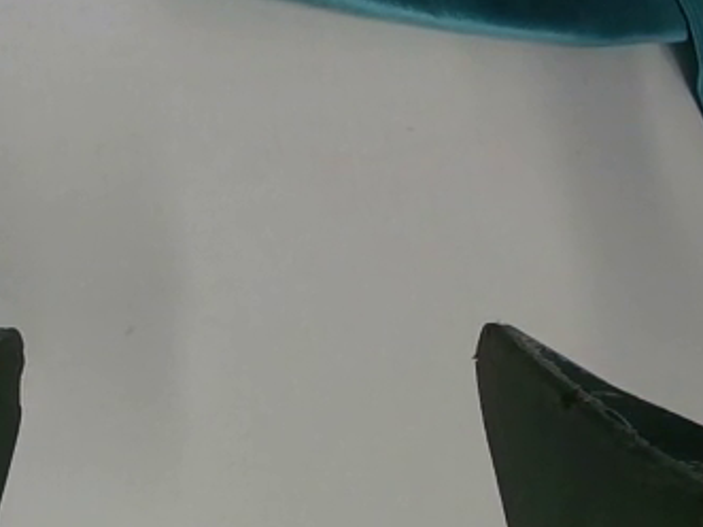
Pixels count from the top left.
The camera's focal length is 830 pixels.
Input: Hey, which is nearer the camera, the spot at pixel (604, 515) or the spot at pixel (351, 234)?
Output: That's the spot at pixel (604, 515).
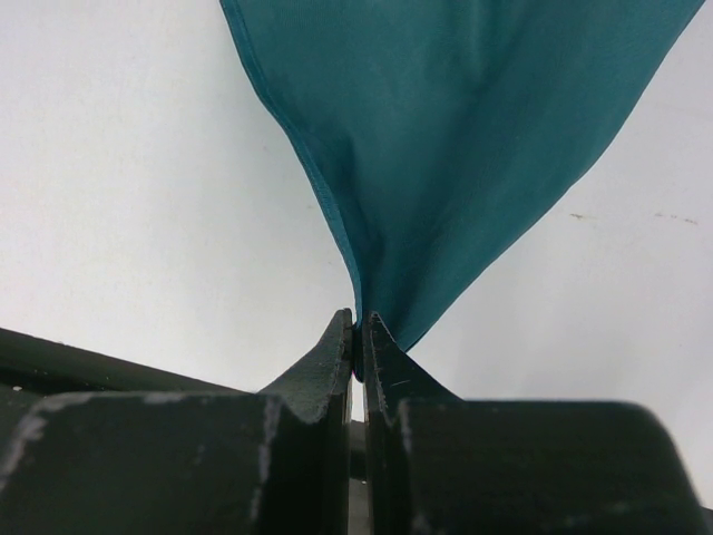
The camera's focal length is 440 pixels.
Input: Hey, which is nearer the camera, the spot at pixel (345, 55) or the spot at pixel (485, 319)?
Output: That's the spot at pixel (345, 55).
